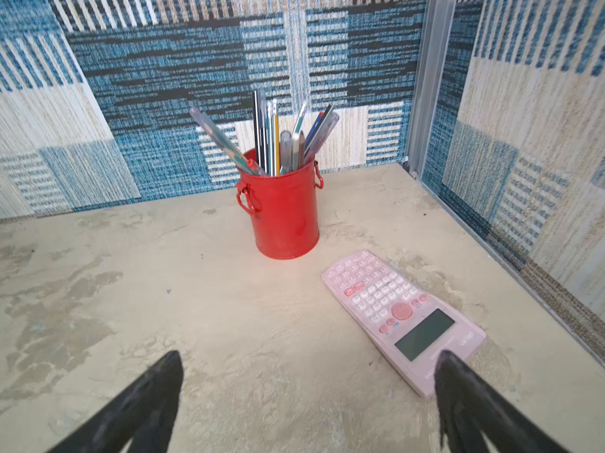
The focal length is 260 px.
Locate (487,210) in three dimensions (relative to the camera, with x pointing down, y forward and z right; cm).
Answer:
(-2.3, 37.6, 27.7)

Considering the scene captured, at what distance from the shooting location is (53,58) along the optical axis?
0.399 m

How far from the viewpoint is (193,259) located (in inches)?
14.26

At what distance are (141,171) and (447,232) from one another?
1.794 feet

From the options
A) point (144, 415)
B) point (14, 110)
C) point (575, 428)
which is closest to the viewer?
point (144, 415)

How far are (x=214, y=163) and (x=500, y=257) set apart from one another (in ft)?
1.682

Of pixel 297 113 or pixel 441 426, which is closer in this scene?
pixel 441 426

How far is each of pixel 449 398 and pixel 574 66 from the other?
327mm

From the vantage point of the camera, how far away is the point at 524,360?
22.7 centimetres

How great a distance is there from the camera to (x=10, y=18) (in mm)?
370

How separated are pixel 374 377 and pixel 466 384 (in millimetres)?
170

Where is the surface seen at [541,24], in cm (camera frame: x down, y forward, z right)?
(-19.8, 26.1, 25.1)

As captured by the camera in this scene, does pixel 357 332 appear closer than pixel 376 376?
No

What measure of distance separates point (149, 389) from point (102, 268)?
0.369 meters

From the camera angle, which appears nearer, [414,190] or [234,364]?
[234,364]

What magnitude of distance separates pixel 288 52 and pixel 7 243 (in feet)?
1.793

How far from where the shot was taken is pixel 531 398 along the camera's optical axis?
20.5cm

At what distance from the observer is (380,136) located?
0.525 metres

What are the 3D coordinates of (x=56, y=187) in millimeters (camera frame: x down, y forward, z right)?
(-69, 498, -464)

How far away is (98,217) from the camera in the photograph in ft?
1.530

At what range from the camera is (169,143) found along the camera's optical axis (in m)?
0.486

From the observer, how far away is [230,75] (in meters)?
0.441

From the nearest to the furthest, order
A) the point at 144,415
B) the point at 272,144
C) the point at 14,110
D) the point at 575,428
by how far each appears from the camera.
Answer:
1. the point at 144,415
2. the point at 575,428
3. the point at 272,144
4. the point at 14,110
